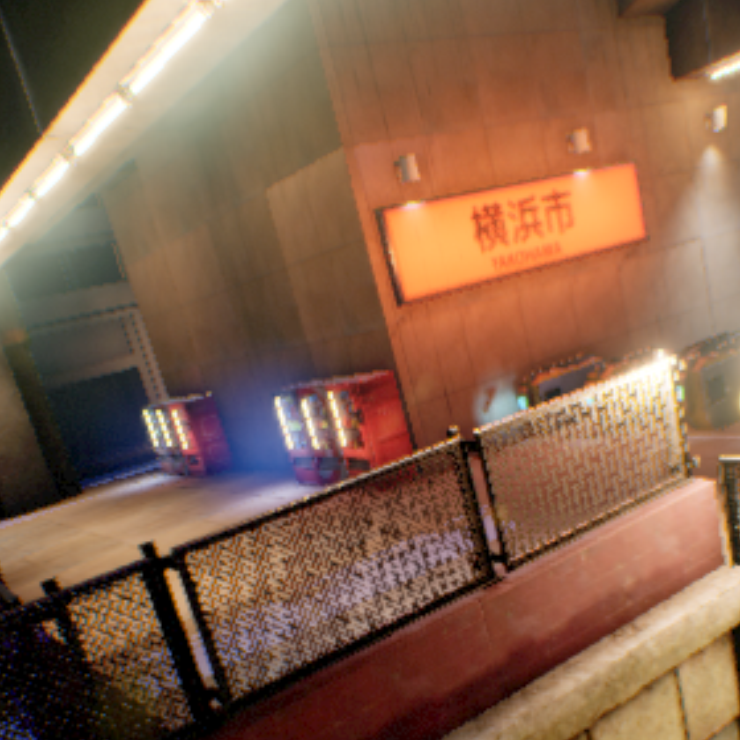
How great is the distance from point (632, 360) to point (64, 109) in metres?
10.1

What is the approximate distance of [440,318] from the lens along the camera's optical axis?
16320 millimetres

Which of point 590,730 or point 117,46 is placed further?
point 117,46

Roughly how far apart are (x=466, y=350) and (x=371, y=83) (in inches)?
189

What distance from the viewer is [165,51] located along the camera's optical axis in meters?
9.57

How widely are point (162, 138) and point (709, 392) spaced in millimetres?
13793

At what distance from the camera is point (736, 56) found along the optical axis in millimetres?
18896

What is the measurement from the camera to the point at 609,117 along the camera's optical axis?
62.6 ft

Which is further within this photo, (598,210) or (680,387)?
(598,210)

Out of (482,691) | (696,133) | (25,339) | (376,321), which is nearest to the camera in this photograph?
(482,691)

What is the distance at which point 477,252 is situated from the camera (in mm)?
16654

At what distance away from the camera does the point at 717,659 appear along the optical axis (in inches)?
297

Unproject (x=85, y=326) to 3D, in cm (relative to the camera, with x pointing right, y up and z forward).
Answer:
(-1173, 143, 3735)

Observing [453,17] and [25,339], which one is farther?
[25,339]

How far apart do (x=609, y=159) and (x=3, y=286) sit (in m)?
16.7

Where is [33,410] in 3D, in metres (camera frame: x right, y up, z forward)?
(-9.67, -1.41, 25.42)

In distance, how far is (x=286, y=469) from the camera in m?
20.6

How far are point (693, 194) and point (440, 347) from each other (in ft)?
27.2

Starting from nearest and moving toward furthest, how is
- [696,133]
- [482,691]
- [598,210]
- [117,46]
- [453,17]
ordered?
[482,691]
[117,46]
[453,17]
[598,210]
[696,133]

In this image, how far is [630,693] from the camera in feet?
21.7

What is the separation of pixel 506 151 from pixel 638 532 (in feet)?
37.8

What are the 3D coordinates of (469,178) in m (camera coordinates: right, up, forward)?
(1.92, 3.38, 16.92)

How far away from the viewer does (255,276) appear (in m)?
19.3
